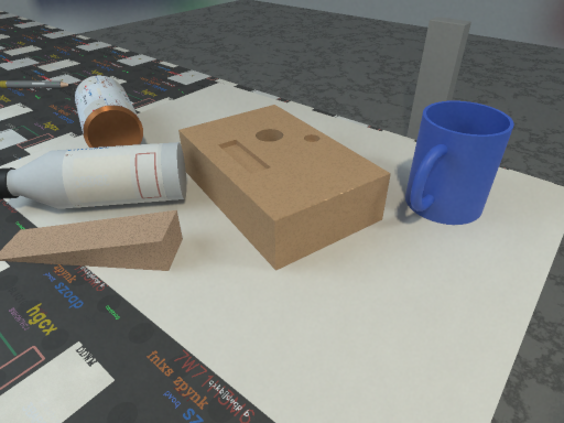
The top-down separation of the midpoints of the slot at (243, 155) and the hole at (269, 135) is 49 mm.
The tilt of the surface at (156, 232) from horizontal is 11°.
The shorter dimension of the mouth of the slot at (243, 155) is 21 mm.
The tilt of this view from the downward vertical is 53°.
